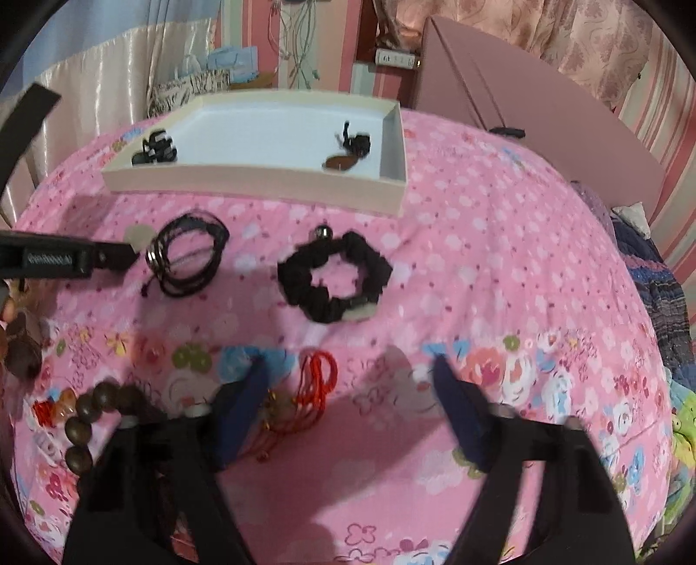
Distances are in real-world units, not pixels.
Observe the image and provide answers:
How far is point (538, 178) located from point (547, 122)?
0.856 meters

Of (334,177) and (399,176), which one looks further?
(399,176)

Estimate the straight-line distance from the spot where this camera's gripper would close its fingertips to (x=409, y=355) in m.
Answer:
0.035

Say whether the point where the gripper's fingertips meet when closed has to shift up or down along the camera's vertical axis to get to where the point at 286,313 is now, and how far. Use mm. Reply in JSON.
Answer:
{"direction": "up", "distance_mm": 20}

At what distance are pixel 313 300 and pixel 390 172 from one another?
0.160 meters

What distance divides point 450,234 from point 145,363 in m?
0.234

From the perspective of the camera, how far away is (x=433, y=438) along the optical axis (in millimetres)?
113

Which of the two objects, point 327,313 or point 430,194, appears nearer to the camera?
point 327,313

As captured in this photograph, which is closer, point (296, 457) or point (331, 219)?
point (296, 457)

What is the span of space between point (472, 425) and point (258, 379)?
0.077 m

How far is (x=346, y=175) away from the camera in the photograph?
183mm

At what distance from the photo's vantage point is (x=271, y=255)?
0.570ft

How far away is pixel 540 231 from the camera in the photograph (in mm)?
224

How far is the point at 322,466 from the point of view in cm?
10.2

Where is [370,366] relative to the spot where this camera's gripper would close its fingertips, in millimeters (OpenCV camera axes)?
(10, 6, 7)

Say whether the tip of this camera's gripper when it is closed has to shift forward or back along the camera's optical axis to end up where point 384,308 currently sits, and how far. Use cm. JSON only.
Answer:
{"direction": "forward", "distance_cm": 2.9}

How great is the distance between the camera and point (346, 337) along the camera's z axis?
0.145 meters

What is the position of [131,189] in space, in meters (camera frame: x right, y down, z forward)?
(-0.231, -0.102, 0.202)

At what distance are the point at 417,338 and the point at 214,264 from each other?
0.439ft

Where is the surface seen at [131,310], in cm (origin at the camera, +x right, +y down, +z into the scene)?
(-14.5, 1.7, 13.5)

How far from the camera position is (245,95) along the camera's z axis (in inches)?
12.55

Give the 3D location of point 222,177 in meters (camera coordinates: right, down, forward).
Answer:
(-0.103, -0.089, 0.191)

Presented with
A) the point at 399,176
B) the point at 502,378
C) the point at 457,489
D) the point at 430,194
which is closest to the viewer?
the point at 457,489

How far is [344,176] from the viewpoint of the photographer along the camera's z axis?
0.184m

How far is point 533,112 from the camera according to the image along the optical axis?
712mm

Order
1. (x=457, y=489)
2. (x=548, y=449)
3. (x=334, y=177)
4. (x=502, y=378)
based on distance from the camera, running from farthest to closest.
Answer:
(x=334, y=177) > (x=502, y=378) > (x=457, y=489) > (x=548, y=449)

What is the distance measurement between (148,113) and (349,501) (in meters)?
0.895
